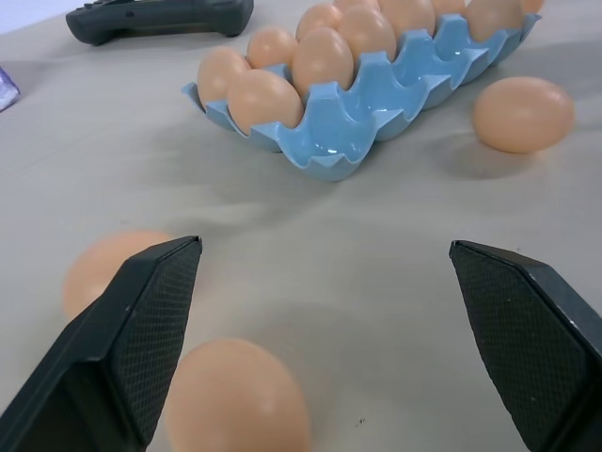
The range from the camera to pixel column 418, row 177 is 20.9 cm.
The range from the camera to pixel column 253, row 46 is 24.9 cm.
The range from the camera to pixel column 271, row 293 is 16.1 cm.
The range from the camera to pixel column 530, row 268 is 7.4 cm.
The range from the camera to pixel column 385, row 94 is 23.4 cm.
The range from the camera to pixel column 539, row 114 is 19.0 cm.
